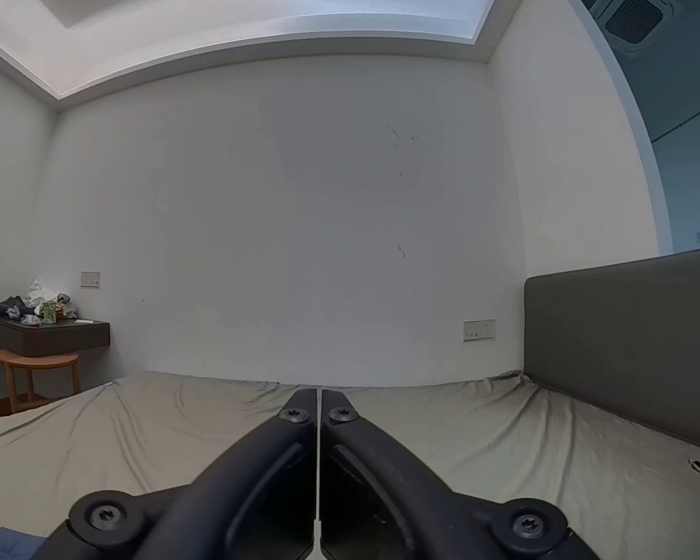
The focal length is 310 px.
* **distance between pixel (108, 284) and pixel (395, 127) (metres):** 1.86
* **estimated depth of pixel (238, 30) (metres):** 1.43
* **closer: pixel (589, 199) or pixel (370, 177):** pixel (589, 199)
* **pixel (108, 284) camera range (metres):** 1.42
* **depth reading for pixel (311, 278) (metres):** 1.45
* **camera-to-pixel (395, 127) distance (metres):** 1.50
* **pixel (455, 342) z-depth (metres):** 1.45
